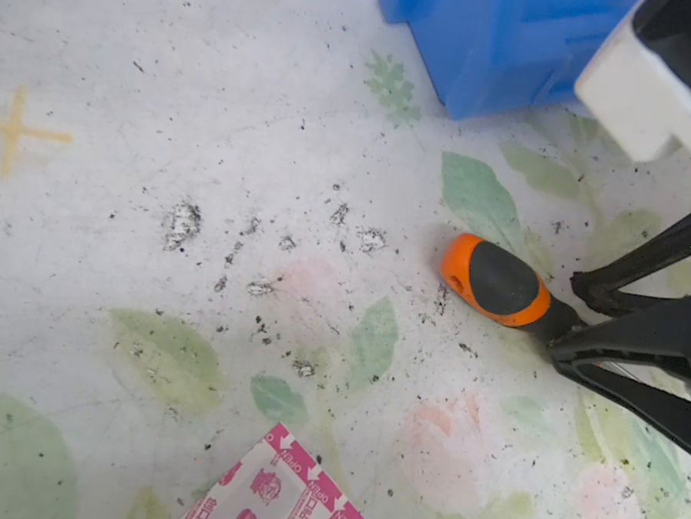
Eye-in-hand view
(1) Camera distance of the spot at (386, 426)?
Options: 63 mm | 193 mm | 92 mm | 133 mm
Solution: 193 mm
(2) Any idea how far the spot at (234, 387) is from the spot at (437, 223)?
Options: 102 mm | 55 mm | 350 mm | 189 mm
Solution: 102 mm
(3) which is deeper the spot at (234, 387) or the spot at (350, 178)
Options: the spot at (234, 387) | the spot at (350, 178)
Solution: the spot at (350, 178)
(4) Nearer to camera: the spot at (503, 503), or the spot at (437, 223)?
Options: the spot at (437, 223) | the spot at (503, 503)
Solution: the spot at (503, 503)
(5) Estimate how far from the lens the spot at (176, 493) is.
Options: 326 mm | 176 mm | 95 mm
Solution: 176 mm
